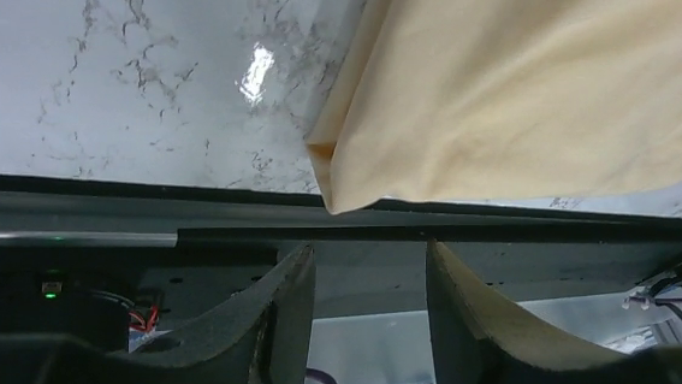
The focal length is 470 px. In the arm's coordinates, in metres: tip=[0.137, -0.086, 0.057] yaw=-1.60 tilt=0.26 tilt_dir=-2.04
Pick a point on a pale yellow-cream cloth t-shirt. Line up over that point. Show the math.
Pale yellow-cream cloth t-shirt: pixel (555, 48)
Spot straight below the gripper: (350, 182)
Gap right in the image: about 0.070 m
Gap up in the image: about 0.037 m
Image right, in the arm's axes = (cos(yaw), sin(yaw)) = (cos(-1.60), sin(-1.60)) = (-0.029, -1.000)
Image up, in the arm's axes = (-sin(yaw), cos(yaw)) = (1.000, -0.029)
Move = gap right * image right + gap up * image up = 0.070 * (-0.029, -1.000) + 0.037 * (1.000, -0.029) = (0.035, -0.071) m
Goal = tip + move = (0.137, -0.086) + (0.035, -0.071) = (0.172, -0.157) m
Length of the move = sqrt(0.035^2 + (-0.071)^2) = 0.079 m
Lined up before the move (within 0.02 m)? 0.079 >= 0.02, so no
